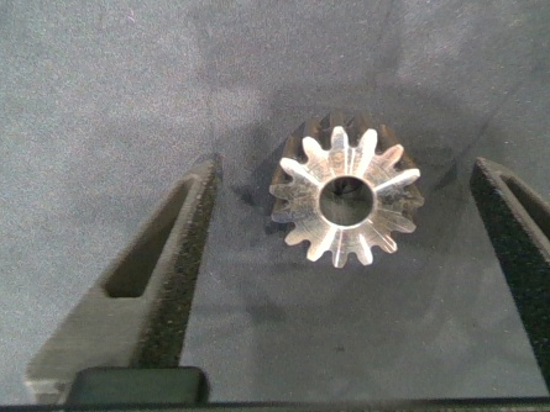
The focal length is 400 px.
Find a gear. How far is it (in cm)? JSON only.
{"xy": [370, 207], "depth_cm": 10.8}
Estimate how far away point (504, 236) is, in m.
0.102
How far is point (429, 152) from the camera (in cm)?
12.9
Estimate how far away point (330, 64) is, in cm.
11.8
